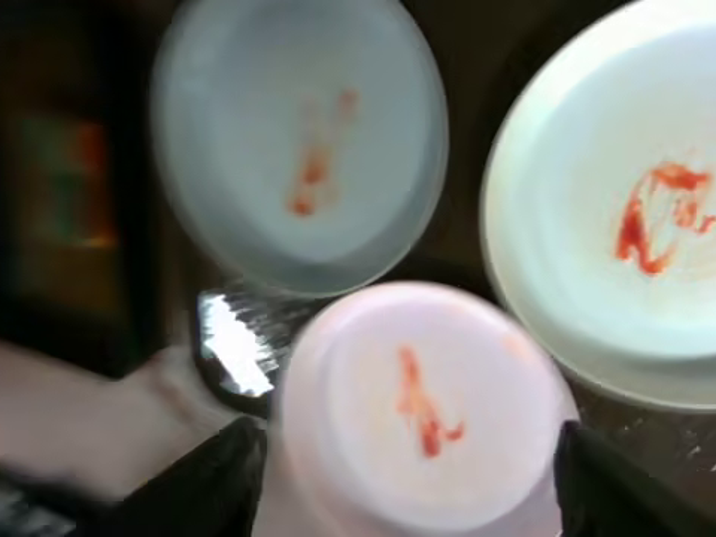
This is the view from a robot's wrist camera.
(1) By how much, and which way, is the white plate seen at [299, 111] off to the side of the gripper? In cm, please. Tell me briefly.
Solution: 7 centimetres left, roughly.
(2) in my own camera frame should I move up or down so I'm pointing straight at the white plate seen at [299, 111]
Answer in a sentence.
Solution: That's a move up.
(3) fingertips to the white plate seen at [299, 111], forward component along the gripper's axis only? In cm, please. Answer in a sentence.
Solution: It's 23 centimetres.
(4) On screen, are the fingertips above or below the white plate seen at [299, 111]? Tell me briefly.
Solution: In the 2D image, the fingertips are below the white plate seen at [299, 111].
